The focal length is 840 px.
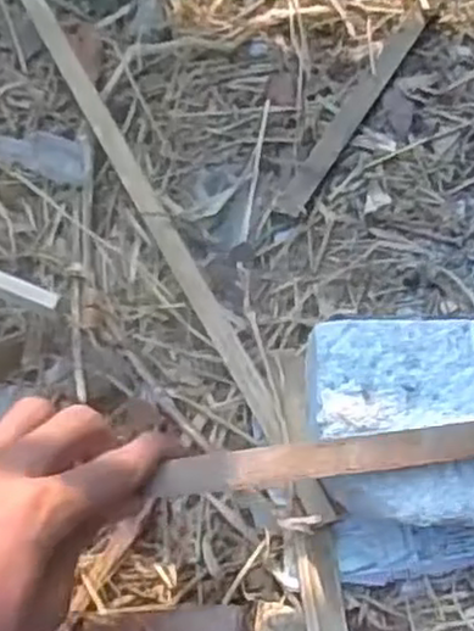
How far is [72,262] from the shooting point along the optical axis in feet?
1.652

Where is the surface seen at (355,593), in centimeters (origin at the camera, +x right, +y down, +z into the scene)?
(6.5, 15.4, 44.9)

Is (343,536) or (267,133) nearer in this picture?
(343,536)

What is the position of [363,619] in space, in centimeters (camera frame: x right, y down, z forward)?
(6.9, 16.7, 44.4)

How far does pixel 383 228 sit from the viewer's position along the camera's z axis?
49.7 centimetres

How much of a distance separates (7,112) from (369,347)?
0.862 feet

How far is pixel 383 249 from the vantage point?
19.47 inches

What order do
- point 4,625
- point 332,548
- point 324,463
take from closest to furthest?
point 4,625, point 324,463, point 332,548

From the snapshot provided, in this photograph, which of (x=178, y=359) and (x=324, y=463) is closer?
(x=324, y=463)

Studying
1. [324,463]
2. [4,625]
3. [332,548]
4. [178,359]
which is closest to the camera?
[4,625]

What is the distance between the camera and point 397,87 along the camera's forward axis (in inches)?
20.06

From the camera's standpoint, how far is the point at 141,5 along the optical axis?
0.539 metres

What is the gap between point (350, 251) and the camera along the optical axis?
1.620 ft

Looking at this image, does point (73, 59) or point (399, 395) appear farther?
point (73, 59)

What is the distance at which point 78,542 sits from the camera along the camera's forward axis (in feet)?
1.101

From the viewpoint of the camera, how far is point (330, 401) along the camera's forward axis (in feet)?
1.307

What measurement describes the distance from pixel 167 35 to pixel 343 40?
0.351 ft

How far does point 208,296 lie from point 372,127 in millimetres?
145

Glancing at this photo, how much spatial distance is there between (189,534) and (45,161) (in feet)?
0.740

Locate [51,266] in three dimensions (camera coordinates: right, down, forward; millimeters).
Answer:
(-105, -27, 503)

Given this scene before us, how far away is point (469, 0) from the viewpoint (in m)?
0.516

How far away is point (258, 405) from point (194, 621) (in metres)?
0.116

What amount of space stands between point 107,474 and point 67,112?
25.8cm
